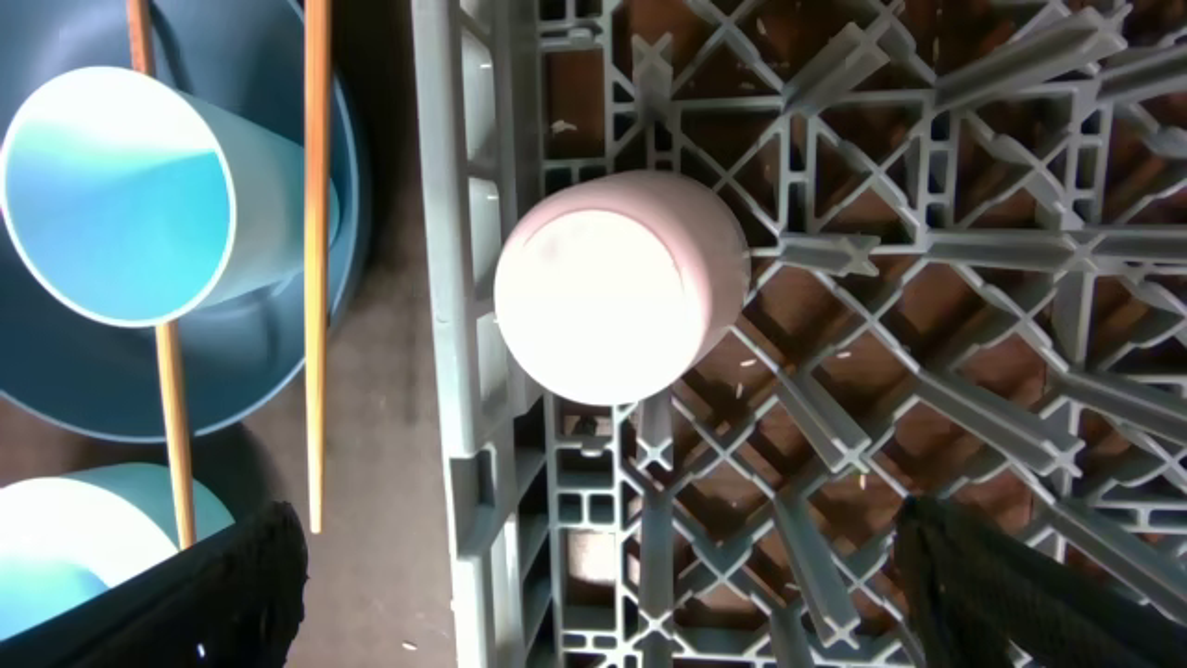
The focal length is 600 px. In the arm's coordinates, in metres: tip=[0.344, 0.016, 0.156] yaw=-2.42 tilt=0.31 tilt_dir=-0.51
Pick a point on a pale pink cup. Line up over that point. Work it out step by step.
Pale pink cup: pixel (622, 288)
Where the gripper would land: (631, 362)
Gap right in the image ≈ 0.003 m
Gap up in the image ≈ 0.038 m
Image right, in the arm's axes = (cos(yaw), sin(yaw)) = (cos(-2.42), sin(-2.42)) = (-0.751, -0.661)
Image up, in the arm's axes = (-sin(yaw), cos(yaw)) = (0.661, -0.751)
Move = gap right · image right + gap up · image up = 0.003 · (-0.751, -0.661) + 0.038 · (0.661, -0.751) = (0.023, -0.031) m
Target = tip + move = (0.344, 0.016) + (0.023, -0.031) = (0.367, -0.015) m
Length of the move = √(0.023² + (-0.031)²) = 0.039 m
Already lined up (within 0.02 m)? 0.039 ≥ 0.02, so no
